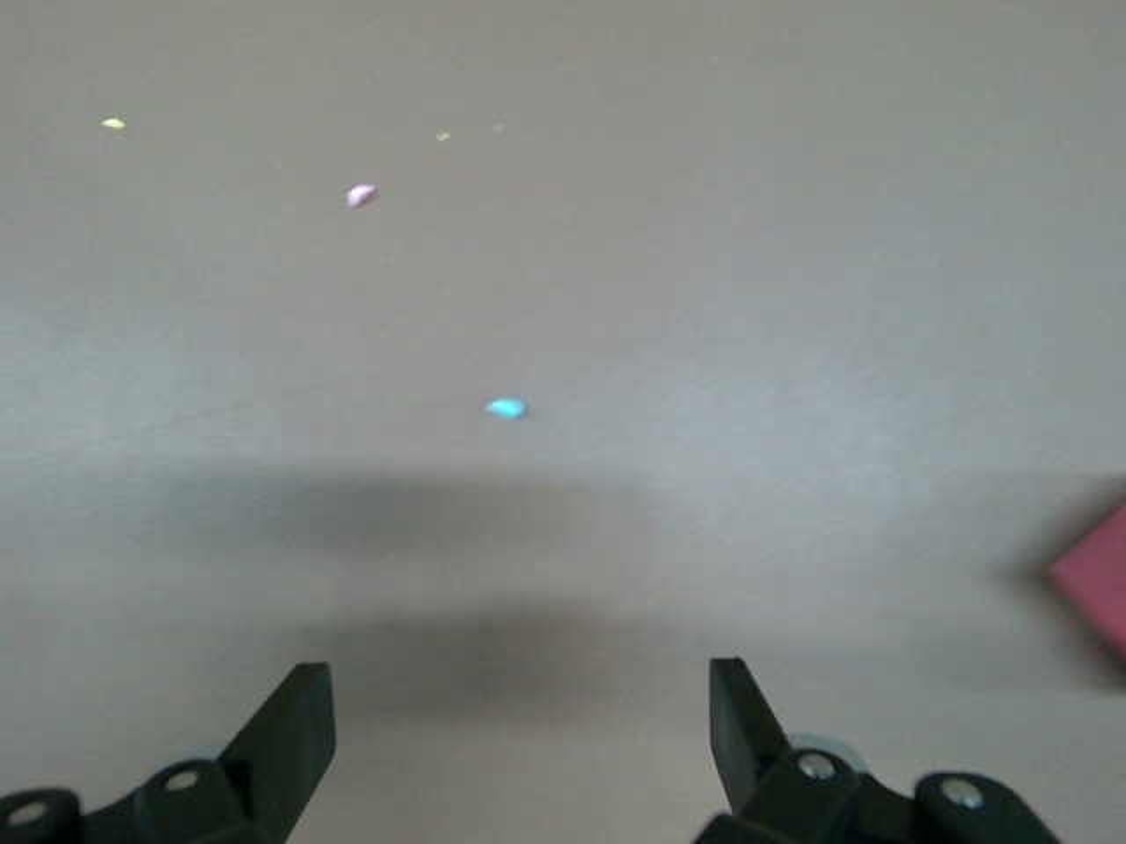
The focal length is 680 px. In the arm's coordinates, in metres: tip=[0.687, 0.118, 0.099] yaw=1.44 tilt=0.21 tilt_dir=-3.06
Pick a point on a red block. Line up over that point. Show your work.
Red block: pixel (1088, 572)
Going straight down, the gripper lands at: (549, 601)
Offset right in the image ≈ 0.197 m
Offset up in the image ≈ 0.010 m
Image right, in the arm's axes = (cos(yaw), sin(yaw)) = (cos(1.44), sin(1.44)) = (0.130, 0.991)
Image up, in the arm's axes = (-sin(yaw), cos(yaw)) = (-0.991, 0.130)
Move = offset right * image right + offset up * image up = 0.197 * (0.130, 0.991) + 0.010 * (-0.991, 0.130) = (0.016, 0.197) m
Target = tip + move = (0.687, 0.118) + (0.016, 0.197) = (0.703, 0.315) m
Distance to move = sqrt(0.016^2 + 0.197^2) = 0.198 m
Already lined up (within 0.02 m)? 0.198 >= 0.02, so no
